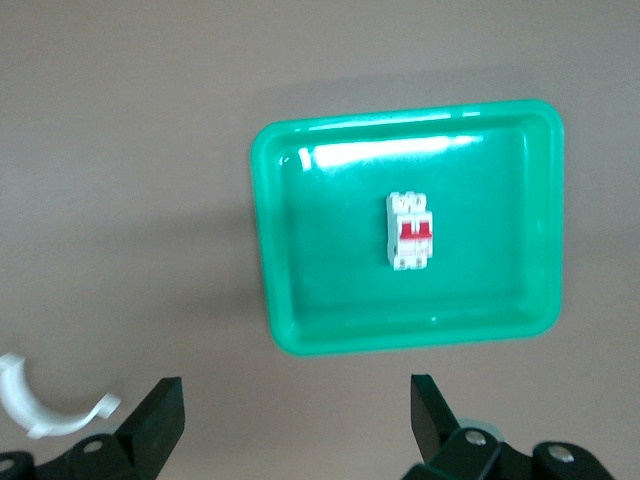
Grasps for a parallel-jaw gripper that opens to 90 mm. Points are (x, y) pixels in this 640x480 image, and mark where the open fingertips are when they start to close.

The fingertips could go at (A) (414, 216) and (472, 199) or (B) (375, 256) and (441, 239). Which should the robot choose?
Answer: B

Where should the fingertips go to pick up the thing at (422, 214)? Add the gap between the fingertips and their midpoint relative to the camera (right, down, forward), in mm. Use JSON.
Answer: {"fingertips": [[380, 232], [434, 228]], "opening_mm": 58, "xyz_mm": [91, -12, 415]}

